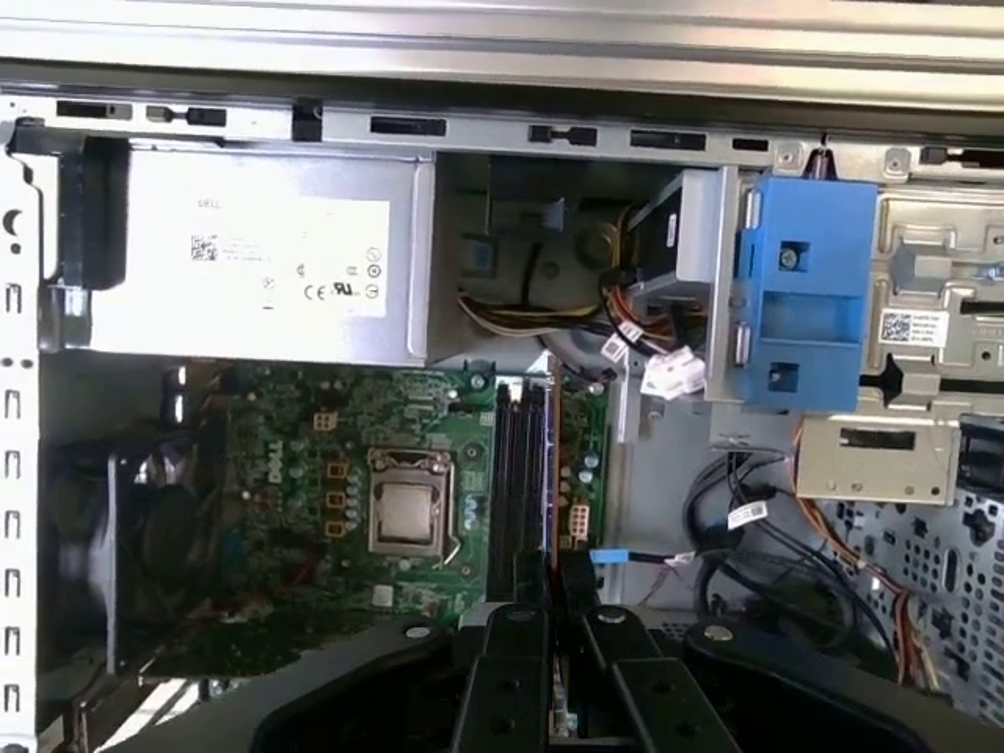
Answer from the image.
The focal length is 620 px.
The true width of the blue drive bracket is 0.042 metres.
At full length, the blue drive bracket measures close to 0.081 metres.
